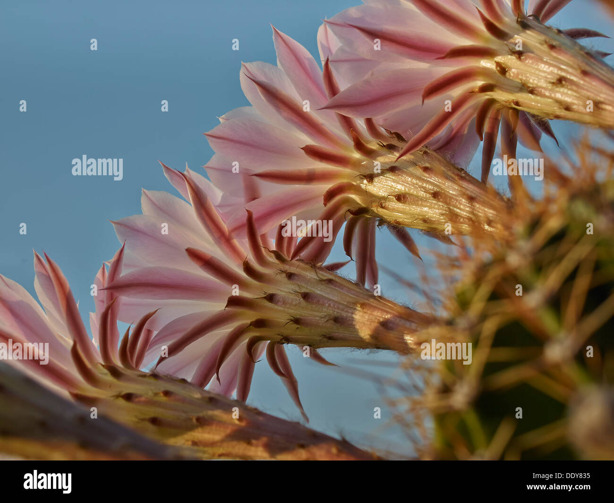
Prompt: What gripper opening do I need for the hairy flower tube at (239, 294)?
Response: 8.2 cm

